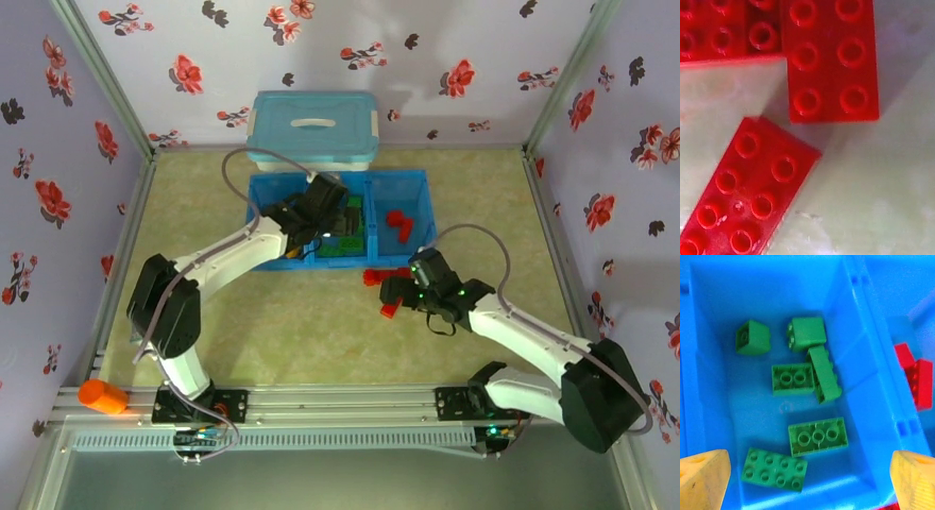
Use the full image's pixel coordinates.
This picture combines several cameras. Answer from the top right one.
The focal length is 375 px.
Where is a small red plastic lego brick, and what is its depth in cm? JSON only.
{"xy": [747, 206], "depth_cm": 14.0}
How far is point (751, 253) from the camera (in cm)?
14.0
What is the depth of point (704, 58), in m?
0.15
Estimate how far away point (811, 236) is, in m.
0.15
